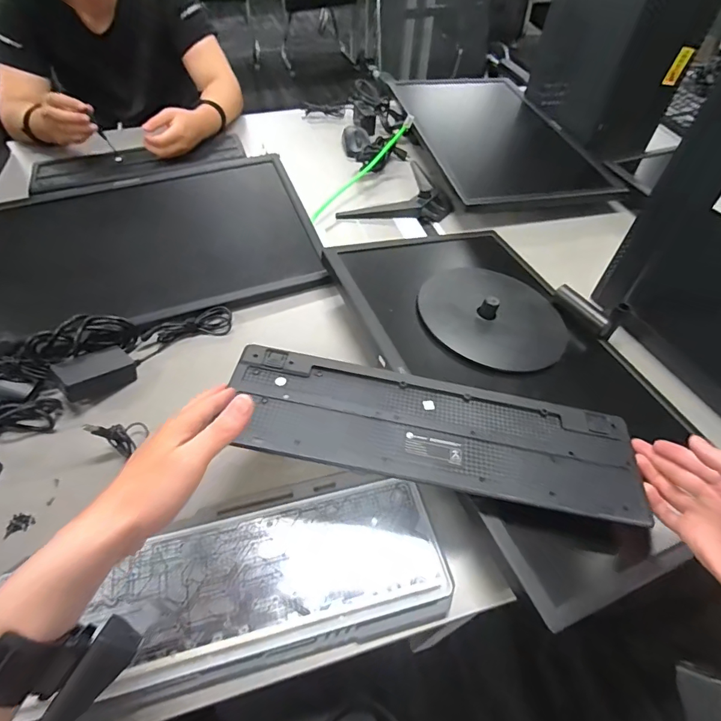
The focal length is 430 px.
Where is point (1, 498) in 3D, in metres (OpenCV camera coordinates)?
(-0.403, 0.156, 0.479)

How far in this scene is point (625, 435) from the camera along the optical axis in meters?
0.466

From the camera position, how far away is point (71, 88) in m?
1.113

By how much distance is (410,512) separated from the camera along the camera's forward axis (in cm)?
46.5

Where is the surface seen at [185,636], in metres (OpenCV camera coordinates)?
(-0.159, 0.252, 0.383)

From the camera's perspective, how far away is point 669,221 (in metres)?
0.558

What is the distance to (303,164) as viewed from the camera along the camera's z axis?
1.163 metres

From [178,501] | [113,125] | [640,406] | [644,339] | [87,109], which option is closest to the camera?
[178,501]

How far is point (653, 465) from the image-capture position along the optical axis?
0.445 m

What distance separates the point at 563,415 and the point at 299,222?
1.780 ft

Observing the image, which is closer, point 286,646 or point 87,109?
point 286,646

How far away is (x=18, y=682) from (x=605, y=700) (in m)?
1.175

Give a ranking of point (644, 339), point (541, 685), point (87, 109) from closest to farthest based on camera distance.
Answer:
point (644, 339), point (87, 109), point (541, 685)

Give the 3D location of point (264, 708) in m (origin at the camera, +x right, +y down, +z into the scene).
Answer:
(-0.111, 0.401, 0.482)

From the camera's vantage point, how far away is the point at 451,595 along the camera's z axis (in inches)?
16.59

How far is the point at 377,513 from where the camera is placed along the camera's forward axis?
463 millimetres

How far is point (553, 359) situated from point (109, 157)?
97.3 centimetres

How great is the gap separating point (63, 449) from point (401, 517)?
407 mm

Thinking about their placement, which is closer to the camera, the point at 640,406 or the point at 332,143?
the point at 640,406

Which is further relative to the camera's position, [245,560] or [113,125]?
[113,125]

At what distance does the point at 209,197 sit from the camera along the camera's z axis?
30.78 inches

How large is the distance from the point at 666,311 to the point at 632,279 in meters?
0.072

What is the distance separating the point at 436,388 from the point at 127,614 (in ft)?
1.229
